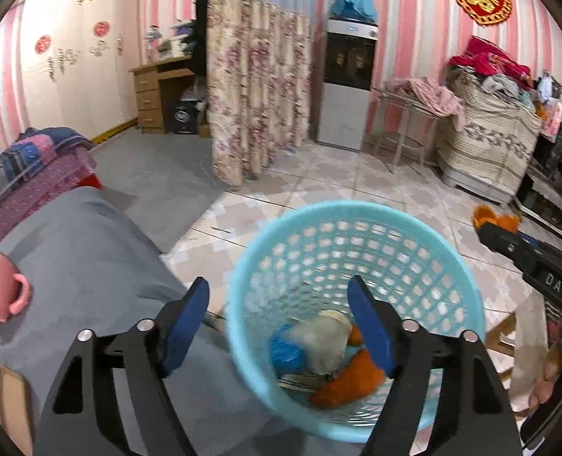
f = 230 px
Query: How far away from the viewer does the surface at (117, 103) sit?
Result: 184.5 centimetres
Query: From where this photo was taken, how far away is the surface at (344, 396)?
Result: 24.6 centimetres
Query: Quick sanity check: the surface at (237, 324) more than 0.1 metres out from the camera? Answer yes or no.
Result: yes
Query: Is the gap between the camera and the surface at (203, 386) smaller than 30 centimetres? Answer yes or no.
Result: yes
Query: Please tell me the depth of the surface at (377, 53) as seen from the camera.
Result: 129.5 centimetres
